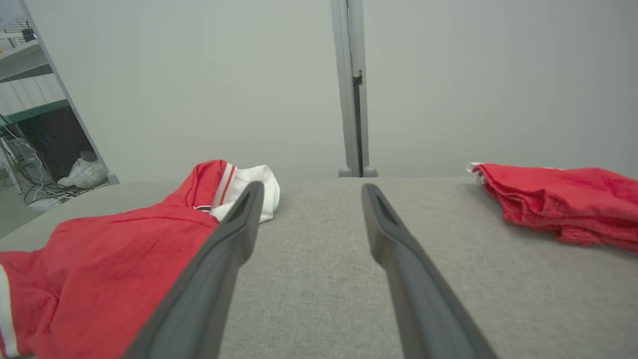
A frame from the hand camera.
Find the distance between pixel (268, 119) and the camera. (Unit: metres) 0.692
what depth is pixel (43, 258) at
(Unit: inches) 9.7
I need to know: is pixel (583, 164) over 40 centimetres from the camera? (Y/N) Y
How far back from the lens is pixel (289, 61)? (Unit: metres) 0.604
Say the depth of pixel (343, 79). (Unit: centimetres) 59.9
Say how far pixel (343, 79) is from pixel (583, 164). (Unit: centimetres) 59.3
